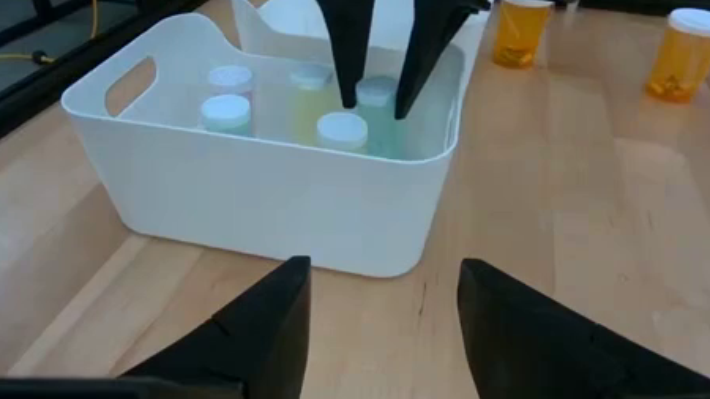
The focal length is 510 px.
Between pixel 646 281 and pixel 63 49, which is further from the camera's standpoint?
pixel 63 49

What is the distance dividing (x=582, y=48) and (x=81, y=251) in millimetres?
488

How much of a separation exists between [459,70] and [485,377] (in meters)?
0.229

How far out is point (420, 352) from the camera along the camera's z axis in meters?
0.237

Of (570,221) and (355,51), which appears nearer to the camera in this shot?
(355,51)

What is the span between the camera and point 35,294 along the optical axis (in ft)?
0.820

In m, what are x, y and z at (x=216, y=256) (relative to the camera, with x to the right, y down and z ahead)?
(-0.075, 0.031, 0.276)

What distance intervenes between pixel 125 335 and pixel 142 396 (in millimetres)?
224

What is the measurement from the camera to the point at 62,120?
1.225 ft

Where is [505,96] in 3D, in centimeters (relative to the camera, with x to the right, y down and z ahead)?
(12.6, -8.6, 43.2)

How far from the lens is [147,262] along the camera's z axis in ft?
0.888

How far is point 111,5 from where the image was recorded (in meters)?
2.594

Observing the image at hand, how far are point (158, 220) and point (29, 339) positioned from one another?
0.082m

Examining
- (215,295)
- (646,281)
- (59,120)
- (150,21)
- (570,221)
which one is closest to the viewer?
(215,295)

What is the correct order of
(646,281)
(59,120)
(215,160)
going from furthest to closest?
1. (59,120)
2. (646,281)
3. (215,160)

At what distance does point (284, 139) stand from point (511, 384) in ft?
0.986

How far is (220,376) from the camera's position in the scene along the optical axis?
0.060m

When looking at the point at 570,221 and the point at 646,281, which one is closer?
the point at 646,281

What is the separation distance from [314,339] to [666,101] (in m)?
0.377

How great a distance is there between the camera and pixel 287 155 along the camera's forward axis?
0.224m

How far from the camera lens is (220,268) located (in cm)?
27.0

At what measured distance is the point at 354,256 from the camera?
0.258m

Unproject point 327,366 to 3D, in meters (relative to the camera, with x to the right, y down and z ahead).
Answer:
(-0.013, 0.075, 0.228)
